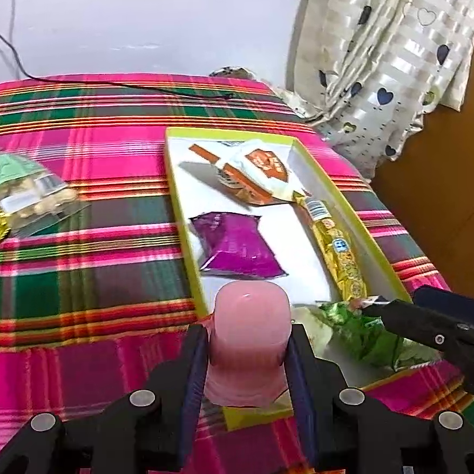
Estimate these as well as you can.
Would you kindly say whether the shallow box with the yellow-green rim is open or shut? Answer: The box is open at the top.
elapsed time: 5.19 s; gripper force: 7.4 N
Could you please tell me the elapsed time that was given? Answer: The elapsed time given is 5.19 s.
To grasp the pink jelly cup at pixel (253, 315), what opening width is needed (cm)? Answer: Somewhere near 2.5 centimeters.
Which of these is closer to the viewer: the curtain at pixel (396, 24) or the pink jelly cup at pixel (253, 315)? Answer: The pink jelly cup is closer to the camera.
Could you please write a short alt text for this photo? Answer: A gripper holds a pink item near an open box of colorful packets on a plaid cloth.
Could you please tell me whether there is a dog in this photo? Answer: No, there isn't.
